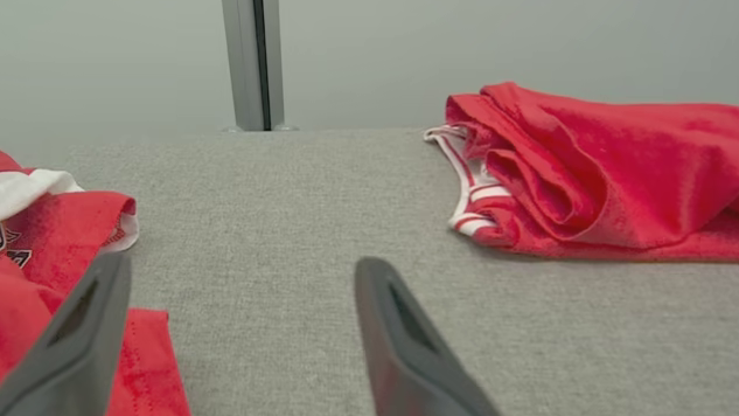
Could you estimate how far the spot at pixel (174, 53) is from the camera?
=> The camera is 0.687 meters from the spot at pixel (174, 53).
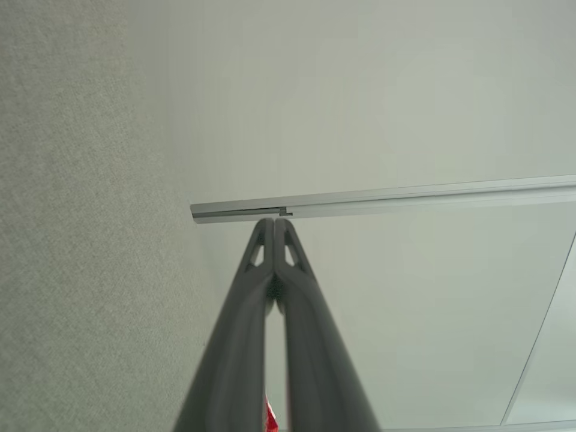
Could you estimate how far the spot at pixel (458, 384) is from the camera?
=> The camera is 1.046 meters from the spot at pixel (458, 384).
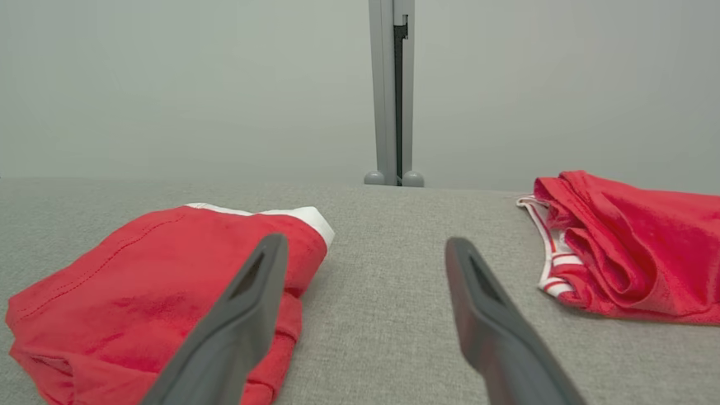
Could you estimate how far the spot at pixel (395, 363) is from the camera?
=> The camera is 0.232 meters from the spot at pixel (395, 363).
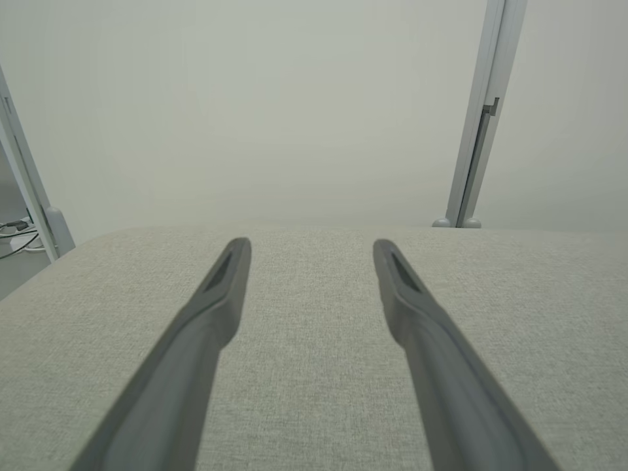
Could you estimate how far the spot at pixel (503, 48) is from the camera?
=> The camera is 0.567 meters from the spot at pixel (503, 48).
